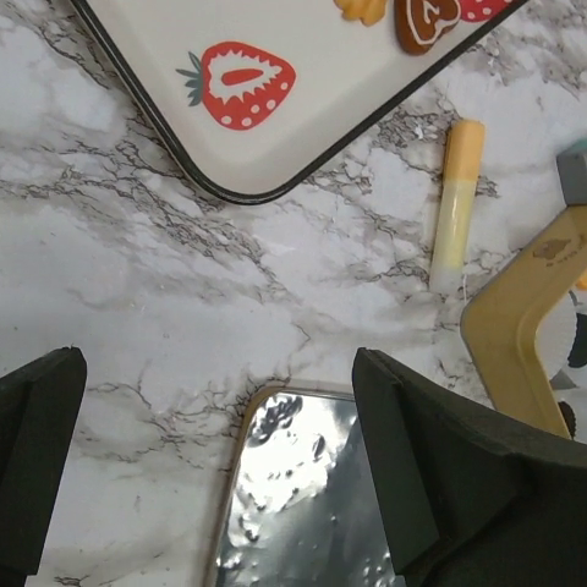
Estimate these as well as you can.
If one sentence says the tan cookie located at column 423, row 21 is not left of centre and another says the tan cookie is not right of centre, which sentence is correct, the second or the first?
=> the first
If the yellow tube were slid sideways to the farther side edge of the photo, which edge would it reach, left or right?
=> left
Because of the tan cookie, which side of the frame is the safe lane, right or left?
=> left
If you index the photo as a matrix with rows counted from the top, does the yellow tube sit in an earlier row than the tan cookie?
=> no
